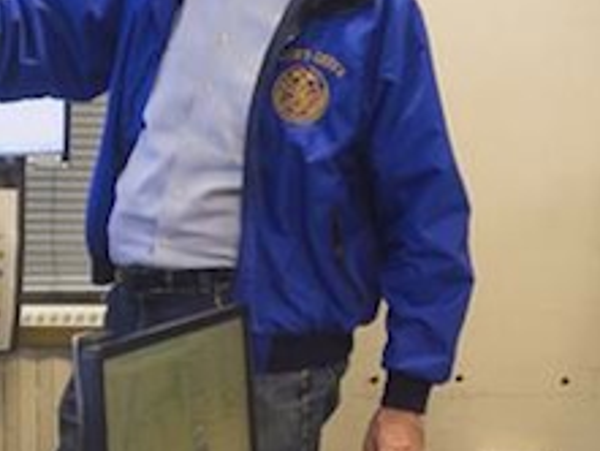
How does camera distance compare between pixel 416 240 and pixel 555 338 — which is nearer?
pixel 416 240

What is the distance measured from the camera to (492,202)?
3.02 m

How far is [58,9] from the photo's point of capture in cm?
260

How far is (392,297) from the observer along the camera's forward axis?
8.45ft

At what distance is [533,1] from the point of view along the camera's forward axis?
9.80 feet

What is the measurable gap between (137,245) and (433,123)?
1.64 feet

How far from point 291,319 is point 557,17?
90 centimetres

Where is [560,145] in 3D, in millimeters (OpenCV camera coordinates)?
(486, -150, 3014)

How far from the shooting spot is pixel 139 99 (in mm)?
2543

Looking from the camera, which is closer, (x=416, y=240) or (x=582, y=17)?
(x=416, y=240)

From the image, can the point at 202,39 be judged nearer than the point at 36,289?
Yes

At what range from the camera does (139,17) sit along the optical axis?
8.38ft

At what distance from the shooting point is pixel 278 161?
246cm

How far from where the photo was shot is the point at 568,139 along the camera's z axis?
119 inches

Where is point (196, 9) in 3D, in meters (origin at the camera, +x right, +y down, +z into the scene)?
(-0.16, -0.34, 2.51)

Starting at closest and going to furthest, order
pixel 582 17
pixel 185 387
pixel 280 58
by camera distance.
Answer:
pixel 185 387 < pixel 280 58 < pixel 582 17

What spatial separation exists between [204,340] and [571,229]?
1423 millimetres

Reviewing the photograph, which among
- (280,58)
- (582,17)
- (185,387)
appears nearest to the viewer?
(185,387)

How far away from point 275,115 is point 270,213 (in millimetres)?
149

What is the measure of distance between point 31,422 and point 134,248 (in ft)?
2.45

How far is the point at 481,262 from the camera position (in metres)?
3.03

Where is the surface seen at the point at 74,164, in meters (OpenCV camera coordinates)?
(-0.46, -0.12, 3.27)

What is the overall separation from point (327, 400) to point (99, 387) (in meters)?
1.03
